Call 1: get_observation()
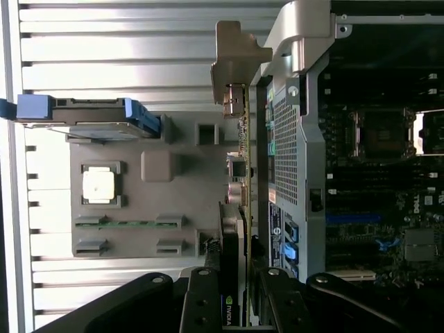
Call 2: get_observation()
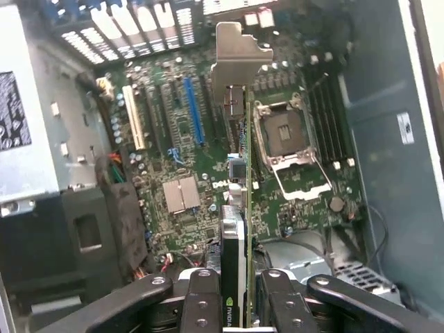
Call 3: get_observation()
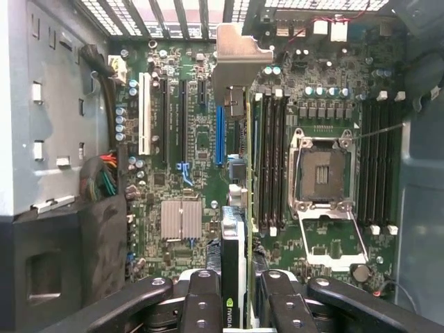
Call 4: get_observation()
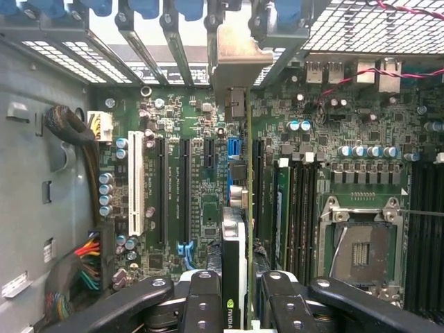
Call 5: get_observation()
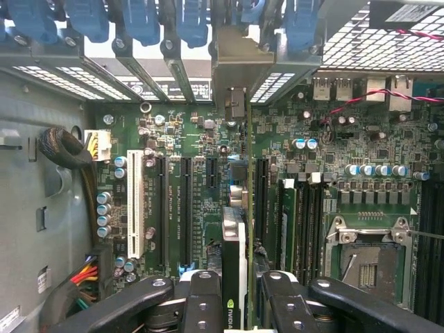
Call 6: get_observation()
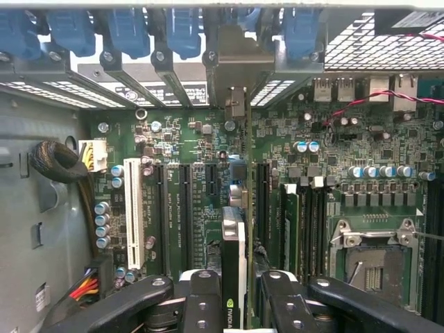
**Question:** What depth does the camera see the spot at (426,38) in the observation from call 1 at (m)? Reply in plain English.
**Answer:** The camera sees the spot at (426,38) in the observation from call 1 at a depth of 0.272 meters.

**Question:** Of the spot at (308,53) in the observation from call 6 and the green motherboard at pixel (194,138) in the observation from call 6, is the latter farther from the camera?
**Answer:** Yes.

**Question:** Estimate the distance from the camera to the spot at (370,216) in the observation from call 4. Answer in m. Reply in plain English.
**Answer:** Measured from the camera, the spot at (370,216) in the observation from call 4 is 0.240 meters away.

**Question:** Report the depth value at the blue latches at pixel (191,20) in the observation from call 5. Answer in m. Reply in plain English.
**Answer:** The estimated depth of the blue latches at pixel (191,20) in the observation from call 5 from the camera is 0.101 meters.

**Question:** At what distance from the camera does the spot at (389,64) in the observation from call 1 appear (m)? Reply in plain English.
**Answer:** The range from the camera to the spot at (389,64) in the observation from call 1 is 0.369 meters.

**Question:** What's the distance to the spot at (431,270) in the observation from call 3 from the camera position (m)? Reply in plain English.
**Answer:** Along the camera's viewing axis, the spot at (431,270) in the observation from call 3 is 0.265 meters out.

